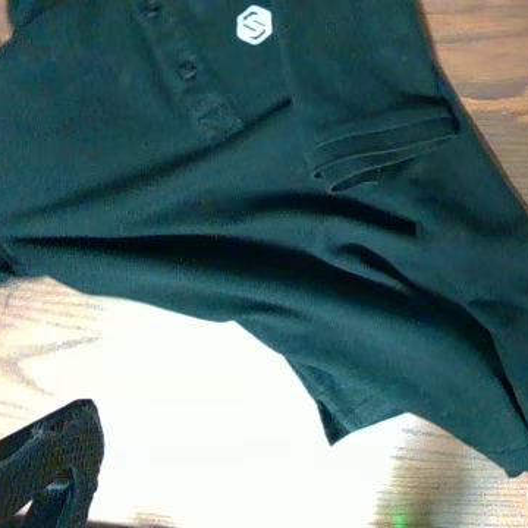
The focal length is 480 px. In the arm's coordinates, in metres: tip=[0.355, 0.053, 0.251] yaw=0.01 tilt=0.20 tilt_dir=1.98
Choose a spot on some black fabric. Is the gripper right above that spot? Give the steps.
Black fabric: pixel (225, 178)
Where the gripper would land: (363, 223)
Gap right in the picture ≈ -0.103 m
Gap up in the picture ≈ 0.031 m
Picture right, in the arm's axes = (cos(yaw), sin(yaw)) = (cos(0.01), sin(0.01)) = (1.000, 0.010)
Picture up, in the arm's axes = (-sin(yaw), cos(yaw)) = (-0.010, 1.000)
Move = gap right × picture right + gap up × picture up = -0.103 × (1.000, 0.010) + 0.031 × (-0.010, 1.000) = (-0.103, 0.030) m
Goal = tip + move = (0.355, 0.053) + (-0.103, 0.030) = (0.252, 0.083) m
Length of the move = √((-0.103)² + 0.030²) = 0.107 m
Lined up (within 0.02 m)? 0.107 ≥ 0.02, so no
